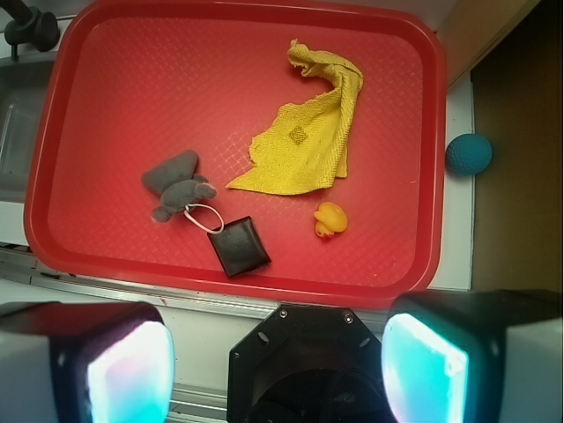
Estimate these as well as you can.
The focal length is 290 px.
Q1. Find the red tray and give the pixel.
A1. column 107, row 256

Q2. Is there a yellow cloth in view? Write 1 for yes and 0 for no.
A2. 1

